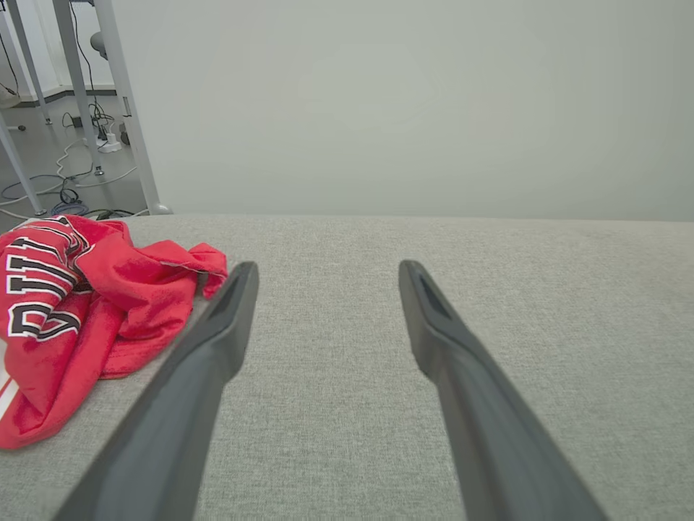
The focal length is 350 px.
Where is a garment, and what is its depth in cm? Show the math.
Position in the image: (80, 297)
Opposite edges: (1, 236), (110, 378)
Span in the image = sqrt((110 - 1)**2 + (378 - 236)**2) = 179 px
Actual span ~ 13.1 cm
Distance from the camera = focal length * actual span / span in the image = 350 * 13.1 / 179 = 25.6 cm
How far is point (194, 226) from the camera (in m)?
0.436
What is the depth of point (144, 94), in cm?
60.6
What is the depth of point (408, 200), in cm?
70.0
